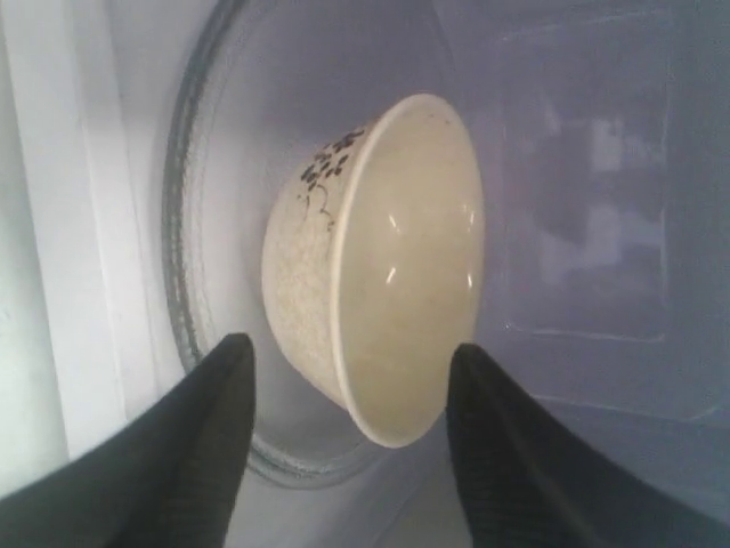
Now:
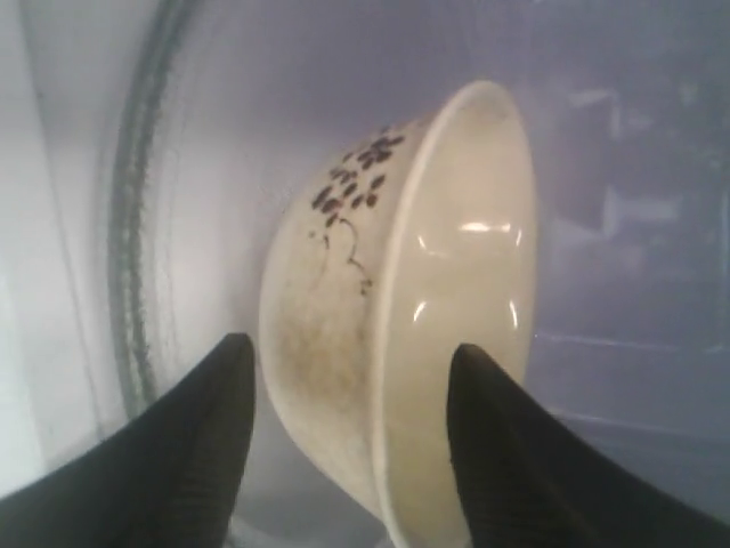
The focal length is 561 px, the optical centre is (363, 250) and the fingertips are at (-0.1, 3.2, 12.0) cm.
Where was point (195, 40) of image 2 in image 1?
[224, 59]
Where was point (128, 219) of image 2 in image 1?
[175, 179]
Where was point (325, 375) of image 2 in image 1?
[303, 288]
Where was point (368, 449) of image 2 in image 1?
[329, 335]
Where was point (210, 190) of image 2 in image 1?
[231, 168]
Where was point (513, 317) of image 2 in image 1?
[468, 283]
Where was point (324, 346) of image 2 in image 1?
[303, 269]
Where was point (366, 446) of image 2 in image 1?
[328, 334]
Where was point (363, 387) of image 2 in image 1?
[327, 294]
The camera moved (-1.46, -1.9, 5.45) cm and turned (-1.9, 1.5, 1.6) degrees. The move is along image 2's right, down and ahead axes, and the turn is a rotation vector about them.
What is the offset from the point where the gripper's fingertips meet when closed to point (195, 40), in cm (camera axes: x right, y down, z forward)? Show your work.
Same point in image 1: (224, 59)
Lens distortion: small
Corrected for the turn = (224, 59) rotated by (1.9, -1.5, -1.6) degrees = (201, 41)
Disparity in x = 201 - 195 = 6 px, too small to triangulate
Depth ~ 13.8 cm
Right of the camera = (x - centre x) * depth / focal length = (195 - 363) * 13.8 / 561 = -4.1 cm
Down from the camera = (y - centre y) * depth / focal length = (40 - 250) * 13.8 / 561 = -5.2 cm
Offset = (right, down, depth) - fingertips = (-4.1, -5.2, 13.8) - (-0.1, 3.2, 12.0) = (-4.0, -8.4, 1.8) cm
Between the fingers? no
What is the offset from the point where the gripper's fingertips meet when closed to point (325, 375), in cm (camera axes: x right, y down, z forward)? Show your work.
Same point in image 1: (303, 288)
Lens distortion: small
Corrected for the turn = (303, 288) rotated by (1.9, -1.5, -1.6) degrees = (289, 271)
Disparity in y = 271 - 375 = -104 px
Pixels from centre = 271 - 250 = 21 px
Depth = (focal length * move down - pixels from centre * move ahead) / disparity = (561 * (-1.9) - 21 * 5.45) / (-104) = (-1065.9 - 114.45) / (-104) = -1180.35 / (-104) = 11.3 cm
Right of the camera = (x - centre x) * depth / focal length = (325 - 363) * 11.3 / 561 = -0.8 cm
Down from the camera = (y - centre y) * depth / focal length = (375 - 250) * 11.3 / 561 = 2.5 cm
Offset = (right, down, depth) - fingertips = (-0.8, 2.5, 11.3) - (-0.1, 3.2, 12.0) = (-0.7, -0.7, -0.7) cm
Between the fingers? yes
